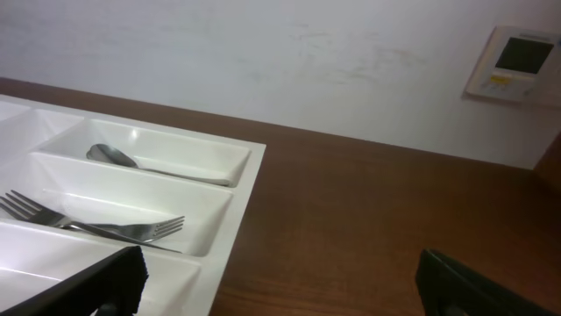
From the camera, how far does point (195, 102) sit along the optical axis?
0.61m

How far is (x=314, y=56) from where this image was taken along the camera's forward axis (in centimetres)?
55.0

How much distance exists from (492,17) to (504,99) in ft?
0.54

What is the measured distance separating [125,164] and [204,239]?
0.17 meters

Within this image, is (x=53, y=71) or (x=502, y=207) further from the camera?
(x=53, y=71)

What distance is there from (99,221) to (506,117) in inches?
28.90

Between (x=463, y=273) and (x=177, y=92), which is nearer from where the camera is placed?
(x=463, y=273)

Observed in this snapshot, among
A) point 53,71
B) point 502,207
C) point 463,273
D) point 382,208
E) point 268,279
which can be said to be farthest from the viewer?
point 53,71

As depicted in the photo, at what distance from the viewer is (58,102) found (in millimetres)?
551

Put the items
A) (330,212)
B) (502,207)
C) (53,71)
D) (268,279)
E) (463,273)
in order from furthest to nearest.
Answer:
(53,71), (502,207), (330,212), (268,279), (463,273)

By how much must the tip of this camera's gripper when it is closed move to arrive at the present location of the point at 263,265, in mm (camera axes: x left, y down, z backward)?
(15, 79, -204)

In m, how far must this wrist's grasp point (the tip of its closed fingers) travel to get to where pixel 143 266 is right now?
0.04

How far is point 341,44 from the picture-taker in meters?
0.54

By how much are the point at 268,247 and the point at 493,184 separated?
489 mm

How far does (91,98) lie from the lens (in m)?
0.59

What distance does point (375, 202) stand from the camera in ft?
1.42

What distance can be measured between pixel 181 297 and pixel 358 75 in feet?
1.61

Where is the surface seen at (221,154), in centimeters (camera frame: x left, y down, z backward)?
(8.2, -0.3, -41.5)

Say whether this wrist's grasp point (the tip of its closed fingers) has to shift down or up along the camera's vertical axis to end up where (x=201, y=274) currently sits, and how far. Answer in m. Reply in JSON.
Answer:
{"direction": "down", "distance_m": 0.058}

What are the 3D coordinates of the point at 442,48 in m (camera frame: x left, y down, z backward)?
(-0.306, -0.202, -0.526)

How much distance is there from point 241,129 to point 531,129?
603 mm

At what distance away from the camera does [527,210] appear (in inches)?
19.10

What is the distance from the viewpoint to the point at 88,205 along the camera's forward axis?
32.8 centimetres

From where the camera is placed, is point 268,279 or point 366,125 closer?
point 268,279

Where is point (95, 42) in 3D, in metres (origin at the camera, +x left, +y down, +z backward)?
(0.366, -0.229, -0.564)

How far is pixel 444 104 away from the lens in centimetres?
57.5

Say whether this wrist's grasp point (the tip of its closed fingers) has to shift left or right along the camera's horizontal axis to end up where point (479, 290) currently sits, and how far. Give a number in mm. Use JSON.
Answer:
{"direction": "right", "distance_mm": 47}
